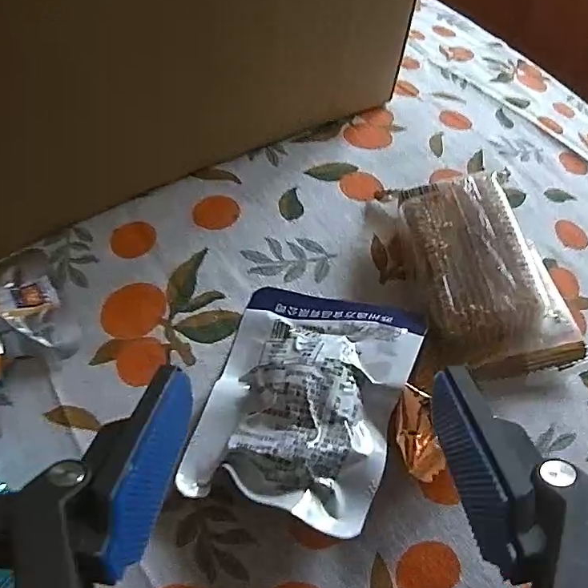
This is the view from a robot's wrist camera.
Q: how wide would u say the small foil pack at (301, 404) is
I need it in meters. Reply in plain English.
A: Measured across, the small foil pack at (301, 404) comes to 0.056 m.
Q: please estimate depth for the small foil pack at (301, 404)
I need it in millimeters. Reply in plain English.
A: Looking through the camera, the small foil pack at (301, 404) is about 139 mm away.
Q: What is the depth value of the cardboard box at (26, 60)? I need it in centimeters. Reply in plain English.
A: The cardboard box at (26, 60) lies at roughly 13.1 cm from the camera.
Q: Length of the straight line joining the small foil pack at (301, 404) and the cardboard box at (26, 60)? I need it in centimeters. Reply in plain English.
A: A string stretched from the small foil pack at (301, 404) to the cardboard box at (26, 60) would measure 14.0 cm.
